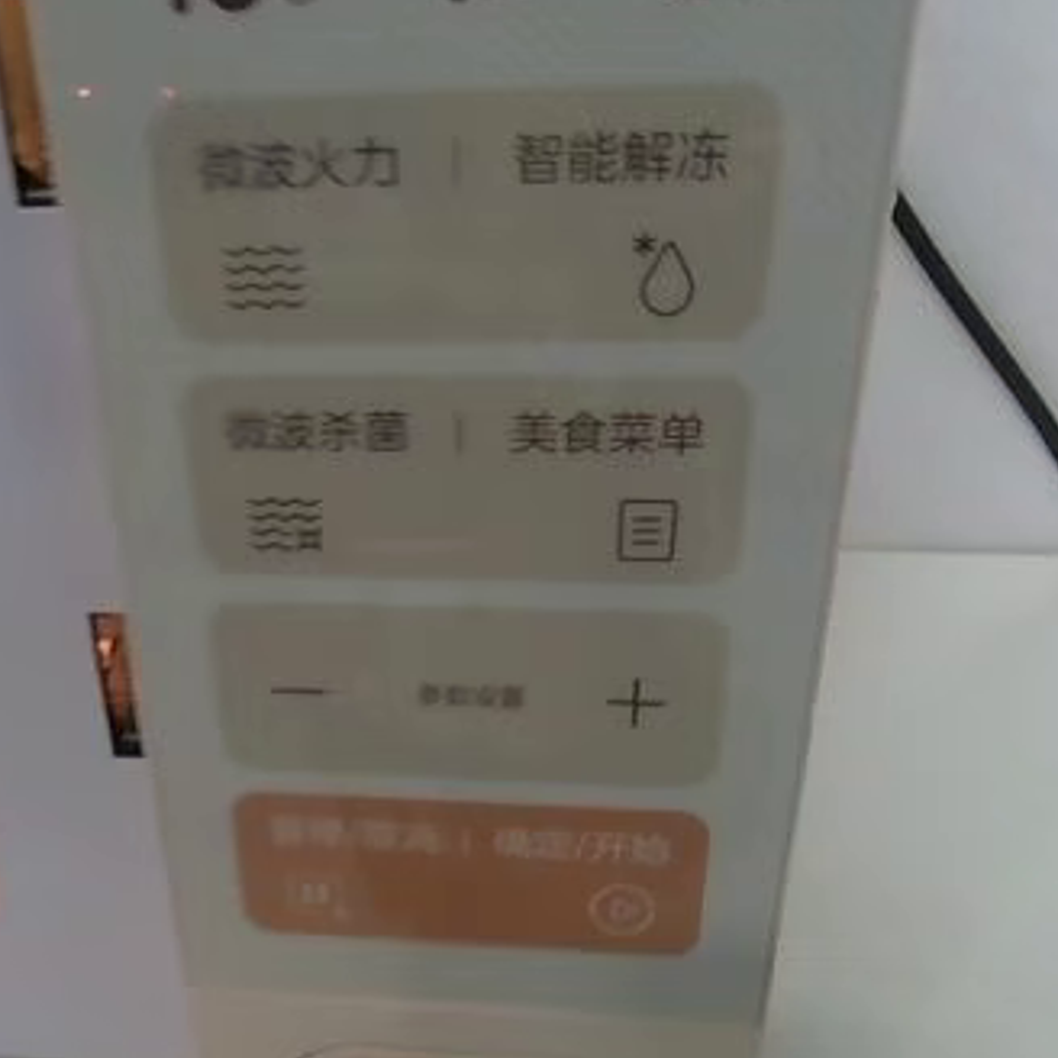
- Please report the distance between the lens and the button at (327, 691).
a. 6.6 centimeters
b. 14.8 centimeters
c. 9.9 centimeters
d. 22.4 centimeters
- b.
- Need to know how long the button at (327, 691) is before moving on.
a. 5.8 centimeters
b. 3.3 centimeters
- a.
